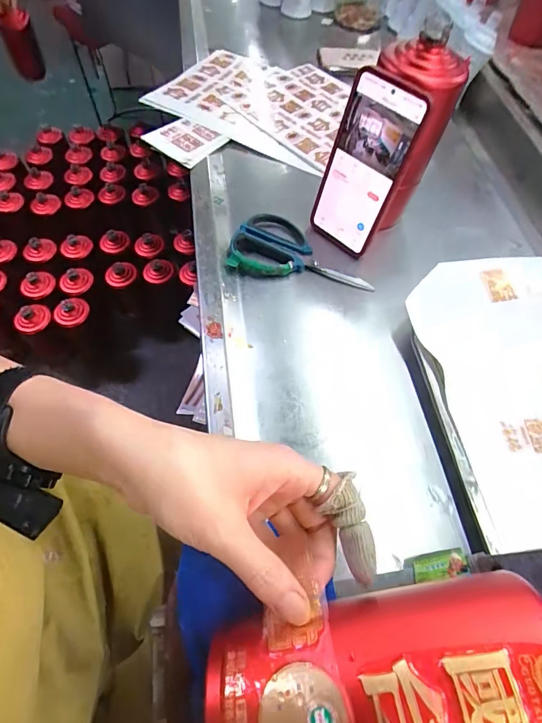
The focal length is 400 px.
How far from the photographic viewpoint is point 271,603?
202 mm

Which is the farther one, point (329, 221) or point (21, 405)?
point (329, 221)

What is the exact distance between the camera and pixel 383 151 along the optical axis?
0.399 metres

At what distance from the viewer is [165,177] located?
1166mm

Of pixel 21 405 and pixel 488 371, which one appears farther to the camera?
pixel 488 371

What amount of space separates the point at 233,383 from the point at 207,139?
0.378 metres

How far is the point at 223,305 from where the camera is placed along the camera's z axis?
42.2cm

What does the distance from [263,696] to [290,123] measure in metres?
0.667

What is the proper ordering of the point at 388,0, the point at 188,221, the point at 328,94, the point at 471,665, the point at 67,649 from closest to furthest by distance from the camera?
the point at 471,665, the point at 67,649, the point at 328,94, the point at 388,0, the point at 188,221

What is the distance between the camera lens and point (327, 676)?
18.0 cm

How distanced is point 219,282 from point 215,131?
0.276m

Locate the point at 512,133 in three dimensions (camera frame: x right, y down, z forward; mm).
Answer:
(361, -341, 601)

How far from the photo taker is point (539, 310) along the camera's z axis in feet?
1.368

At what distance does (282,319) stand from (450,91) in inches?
10.24

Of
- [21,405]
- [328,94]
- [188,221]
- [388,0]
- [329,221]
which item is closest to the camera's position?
[21,405]

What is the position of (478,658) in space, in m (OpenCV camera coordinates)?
(0.089, 0.128, 0.173)

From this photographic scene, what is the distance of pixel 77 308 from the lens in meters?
0.917

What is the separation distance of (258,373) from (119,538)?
215 millimetres

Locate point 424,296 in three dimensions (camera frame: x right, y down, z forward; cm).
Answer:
(15.7, -6.6, 41.2)

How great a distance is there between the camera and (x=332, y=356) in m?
0.403

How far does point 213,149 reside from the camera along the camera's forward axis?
1.821ft

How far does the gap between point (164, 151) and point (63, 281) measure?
0.579 m

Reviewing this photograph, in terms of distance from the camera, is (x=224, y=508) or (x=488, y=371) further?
(x=488, y=371)
